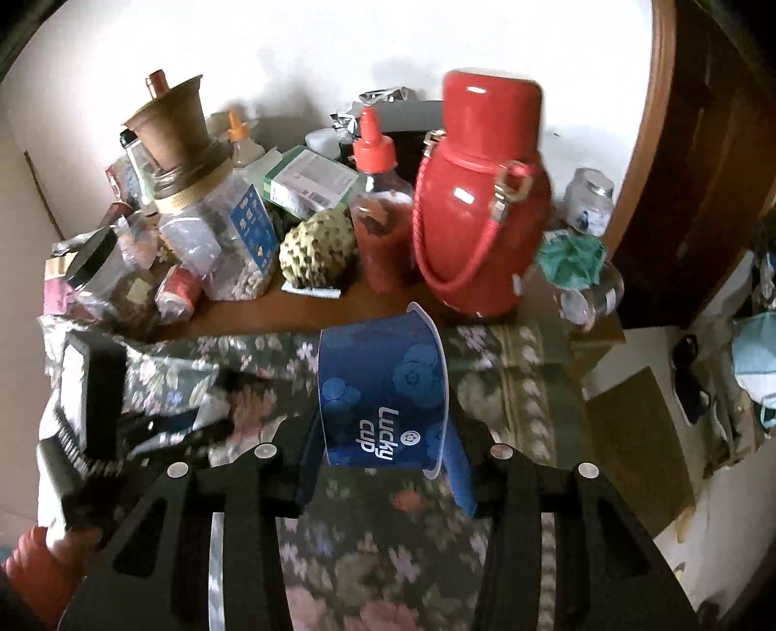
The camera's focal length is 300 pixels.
**Question:** 0.076 m wide hole, the blue plastic cup pass or not
**Answer:** Yes

